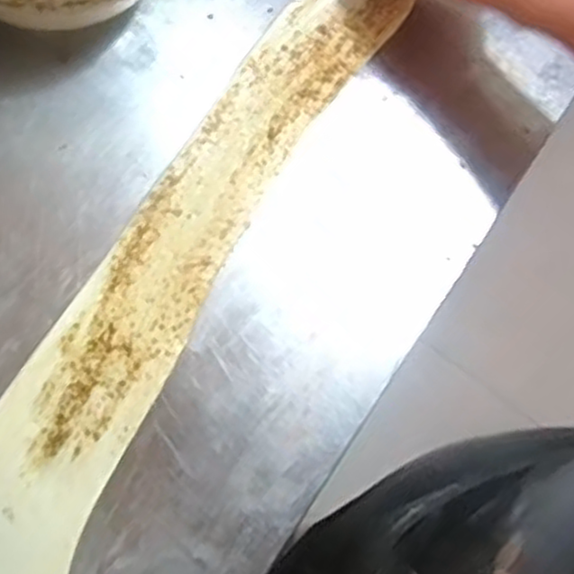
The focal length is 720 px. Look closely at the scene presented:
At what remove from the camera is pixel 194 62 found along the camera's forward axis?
47.1 centimetres

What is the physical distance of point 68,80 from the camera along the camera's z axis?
17.64 inches

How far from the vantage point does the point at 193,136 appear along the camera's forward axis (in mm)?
457

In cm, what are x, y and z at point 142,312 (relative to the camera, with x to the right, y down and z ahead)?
(-8.7, 1.4, 42.8)

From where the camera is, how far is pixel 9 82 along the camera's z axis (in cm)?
44.1

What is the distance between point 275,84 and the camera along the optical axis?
0.474 m

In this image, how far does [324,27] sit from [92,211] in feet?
0.669

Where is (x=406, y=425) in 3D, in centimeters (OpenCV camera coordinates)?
(16.5, 19.7, 117.6)

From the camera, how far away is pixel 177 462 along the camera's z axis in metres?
0.419

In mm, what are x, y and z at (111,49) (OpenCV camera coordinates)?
(-118, -159, 457)

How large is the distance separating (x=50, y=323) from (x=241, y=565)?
0.166 metres

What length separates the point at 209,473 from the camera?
422 mm

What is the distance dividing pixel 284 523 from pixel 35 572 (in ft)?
0.445

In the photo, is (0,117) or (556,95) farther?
(556,95)

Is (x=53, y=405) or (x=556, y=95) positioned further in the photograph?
(x=556, y=95)

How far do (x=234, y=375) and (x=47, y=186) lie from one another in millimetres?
162

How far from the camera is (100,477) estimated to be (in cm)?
40.7

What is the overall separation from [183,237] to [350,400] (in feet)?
0.444

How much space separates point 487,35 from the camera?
518mm
